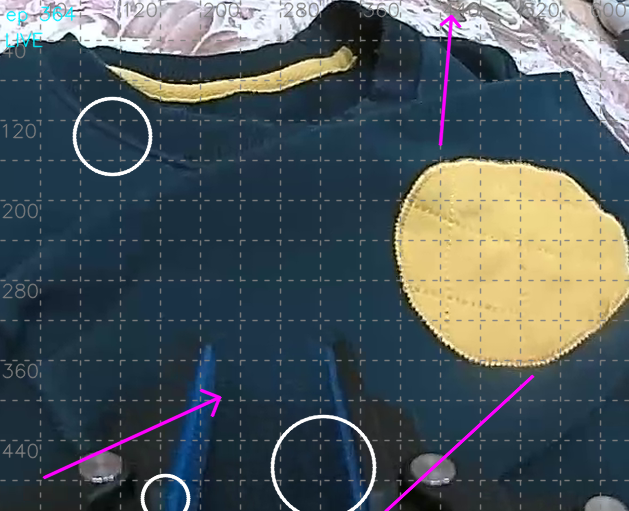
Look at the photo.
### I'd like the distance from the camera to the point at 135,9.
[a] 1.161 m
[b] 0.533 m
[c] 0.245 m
c

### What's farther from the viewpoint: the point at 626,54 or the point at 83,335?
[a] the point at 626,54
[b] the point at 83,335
a

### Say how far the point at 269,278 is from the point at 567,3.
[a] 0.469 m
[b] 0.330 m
a

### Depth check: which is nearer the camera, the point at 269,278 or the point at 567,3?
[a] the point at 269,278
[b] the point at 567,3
a

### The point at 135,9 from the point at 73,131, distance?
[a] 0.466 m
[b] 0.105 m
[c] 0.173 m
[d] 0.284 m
b

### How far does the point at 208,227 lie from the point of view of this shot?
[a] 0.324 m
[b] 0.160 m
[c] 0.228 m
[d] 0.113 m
b

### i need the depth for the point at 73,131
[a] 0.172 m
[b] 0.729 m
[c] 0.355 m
a

